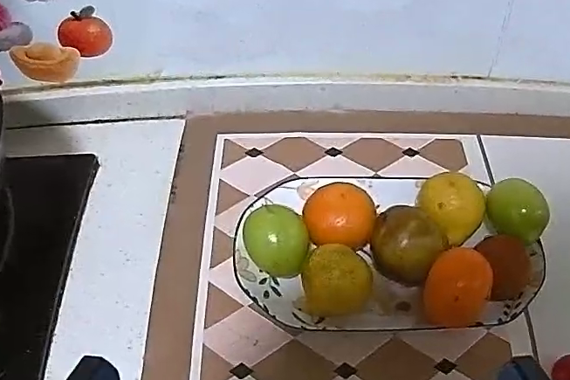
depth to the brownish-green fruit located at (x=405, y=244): 417 mm.
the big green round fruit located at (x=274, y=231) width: 55 mm.
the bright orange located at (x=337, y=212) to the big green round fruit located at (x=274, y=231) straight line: 56 mm.
